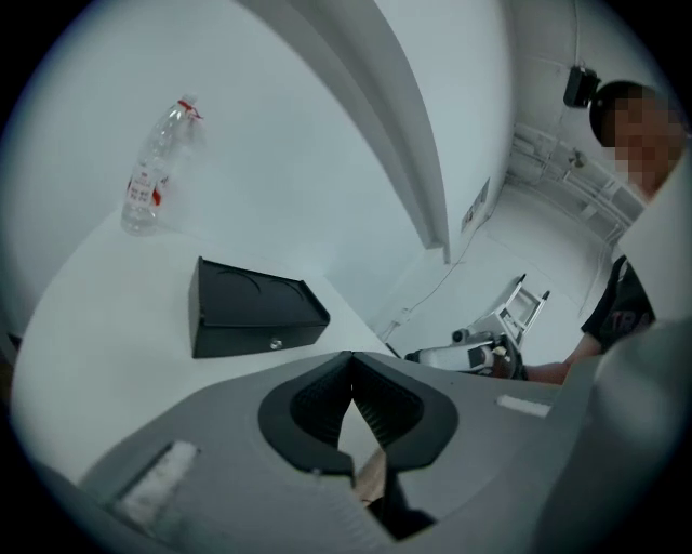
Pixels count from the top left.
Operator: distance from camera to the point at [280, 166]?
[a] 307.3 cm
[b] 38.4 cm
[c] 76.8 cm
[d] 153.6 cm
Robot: b
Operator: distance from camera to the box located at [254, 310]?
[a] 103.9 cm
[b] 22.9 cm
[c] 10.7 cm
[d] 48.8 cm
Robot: b
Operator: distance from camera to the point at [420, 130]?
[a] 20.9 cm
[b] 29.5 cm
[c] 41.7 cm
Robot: c
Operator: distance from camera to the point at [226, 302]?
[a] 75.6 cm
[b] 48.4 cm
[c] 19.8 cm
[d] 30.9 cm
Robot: c
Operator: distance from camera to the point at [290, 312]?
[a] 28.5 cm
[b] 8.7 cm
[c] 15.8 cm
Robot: a
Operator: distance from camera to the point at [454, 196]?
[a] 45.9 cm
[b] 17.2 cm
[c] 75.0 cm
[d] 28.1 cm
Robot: c
